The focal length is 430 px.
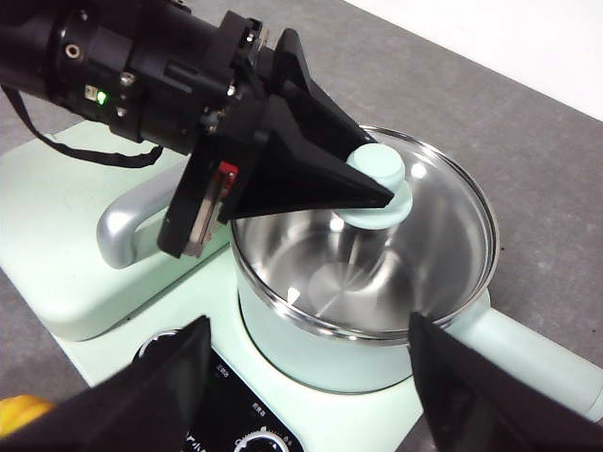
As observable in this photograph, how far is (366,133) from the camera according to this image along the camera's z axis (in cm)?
23.9

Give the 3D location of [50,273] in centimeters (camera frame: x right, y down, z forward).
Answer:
(-16.2, 3.0, 28.1)

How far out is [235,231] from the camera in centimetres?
24.7

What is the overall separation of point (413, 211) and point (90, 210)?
230mm

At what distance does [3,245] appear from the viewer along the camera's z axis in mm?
293

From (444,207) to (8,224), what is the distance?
29.8 centimetres

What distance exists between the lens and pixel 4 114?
50.4 cm

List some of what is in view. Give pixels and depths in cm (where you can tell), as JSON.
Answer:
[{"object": "pot", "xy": [320, 274], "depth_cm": 31.2}, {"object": "glass", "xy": [443, 228]}]

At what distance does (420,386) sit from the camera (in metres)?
0.110

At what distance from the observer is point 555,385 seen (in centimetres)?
22.6

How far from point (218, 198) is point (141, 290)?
147mm

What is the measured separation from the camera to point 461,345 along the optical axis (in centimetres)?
10.0

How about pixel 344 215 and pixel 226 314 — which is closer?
pixel 344 215

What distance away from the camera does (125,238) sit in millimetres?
272

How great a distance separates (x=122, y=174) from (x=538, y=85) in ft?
1.873

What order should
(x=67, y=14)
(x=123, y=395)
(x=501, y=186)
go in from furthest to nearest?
(x=501, y=186)
(x=67, y=14)
(x=123, y=395)

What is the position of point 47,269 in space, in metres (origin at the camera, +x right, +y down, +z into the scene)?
(-0.165, 0.028, 0.283)

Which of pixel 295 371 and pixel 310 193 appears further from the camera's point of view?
pixel 295 371
